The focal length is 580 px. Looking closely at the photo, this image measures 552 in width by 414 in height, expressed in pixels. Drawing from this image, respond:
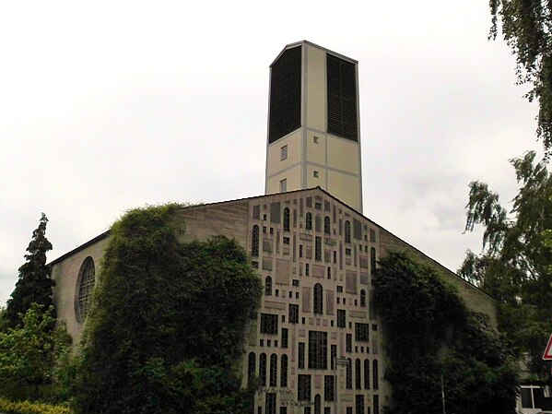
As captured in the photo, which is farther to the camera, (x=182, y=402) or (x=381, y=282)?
(x=381, y=282)

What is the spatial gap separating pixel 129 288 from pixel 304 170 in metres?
23.5

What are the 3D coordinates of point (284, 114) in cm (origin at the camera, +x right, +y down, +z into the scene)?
(68, -766, 4836)

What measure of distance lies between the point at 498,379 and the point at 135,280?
60.7ft

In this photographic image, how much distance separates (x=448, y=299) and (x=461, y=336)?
2328mm

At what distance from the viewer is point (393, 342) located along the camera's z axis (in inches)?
1174

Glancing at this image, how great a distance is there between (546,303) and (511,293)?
212cm

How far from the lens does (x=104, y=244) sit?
90.3 ft

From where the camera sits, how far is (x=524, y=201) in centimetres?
3859

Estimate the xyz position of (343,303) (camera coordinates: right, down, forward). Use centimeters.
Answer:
(331, 478, 2923)

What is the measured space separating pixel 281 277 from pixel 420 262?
8.50 m

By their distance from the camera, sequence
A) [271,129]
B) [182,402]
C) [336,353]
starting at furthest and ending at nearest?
[271,129], [336,353], [182,402]

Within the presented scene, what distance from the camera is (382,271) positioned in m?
30.7

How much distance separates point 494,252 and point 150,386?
2845 cm

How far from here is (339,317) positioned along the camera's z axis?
28.9m

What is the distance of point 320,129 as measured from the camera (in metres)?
46.2

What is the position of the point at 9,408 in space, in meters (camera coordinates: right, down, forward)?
(-10.88, 8.24, 23.64)

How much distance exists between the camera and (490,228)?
138 feet

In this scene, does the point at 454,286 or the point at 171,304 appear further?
the point at 454,286

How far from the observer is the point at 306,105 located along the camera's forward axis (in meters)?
46.2

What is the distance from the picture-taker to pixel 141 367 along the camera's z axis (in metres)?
22.3

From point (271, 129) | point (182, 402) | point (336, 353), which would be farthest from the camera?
point (271, 129)

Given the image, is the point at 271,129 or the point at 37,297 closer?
the point at 37,297
